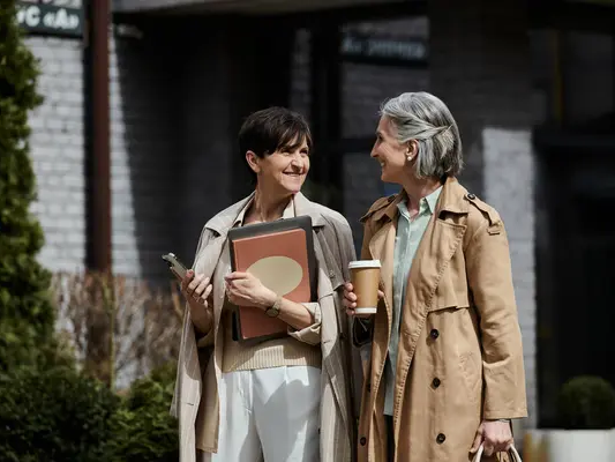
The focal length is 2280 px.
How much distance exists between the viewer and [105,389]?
11.0 m

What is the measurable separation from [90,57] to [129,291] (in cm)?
266

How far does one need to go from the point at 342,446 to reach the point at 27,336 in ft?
17.5

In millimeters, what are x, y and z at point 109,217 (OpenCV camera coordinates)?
(-1513, -101, 17409)

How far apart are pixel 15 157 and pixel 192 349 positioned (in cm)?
511

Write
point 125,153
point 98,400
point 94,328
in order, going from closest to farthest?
point 98,400
point 94,328
point 125,153

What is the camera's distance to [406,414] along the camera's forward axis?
6.87 metres

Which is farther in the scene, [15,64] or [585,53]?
[585,53]

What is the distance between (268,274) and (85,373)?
7.37m

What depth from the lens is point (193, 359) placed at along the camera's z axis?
761cm

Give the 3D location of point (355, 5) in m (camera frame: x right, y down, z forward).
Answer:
(0.37, -1.70, 17.23)

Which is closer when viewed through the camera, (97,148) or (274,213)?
(274,213)

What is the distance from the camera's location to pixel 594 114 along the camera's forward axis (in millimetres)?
17628

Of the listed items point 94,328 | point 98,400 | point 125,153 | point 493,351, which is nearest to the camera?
point 493,351

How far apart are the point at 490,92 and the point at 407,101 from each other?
930 centimetres

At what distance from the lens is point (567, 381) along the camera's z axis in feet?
56.6

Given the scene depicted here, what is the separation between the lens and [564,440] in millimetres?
8707

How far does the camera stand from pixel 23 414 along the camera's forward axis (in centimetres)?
1070

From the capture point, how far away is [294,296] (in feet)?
24.0

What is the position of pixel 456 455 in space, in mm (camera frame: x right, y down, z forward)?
(440, 664, 6756)

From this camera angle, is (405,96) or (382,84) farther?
(382,84)

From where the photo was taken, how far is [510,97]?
1640 centimetres

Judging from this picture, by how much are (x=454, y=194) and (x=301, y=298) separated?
671 mm
